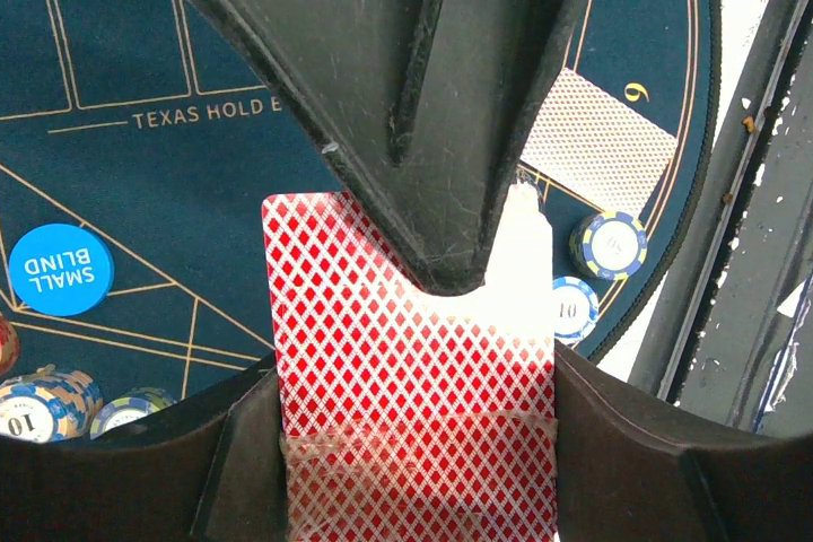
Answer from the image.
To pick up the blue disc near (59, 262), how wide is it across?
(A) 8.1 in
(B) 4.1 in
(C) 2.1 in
C

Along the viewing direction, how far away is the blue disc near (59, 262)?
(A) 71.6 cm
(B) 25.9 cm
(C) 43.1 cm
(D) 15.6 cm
B

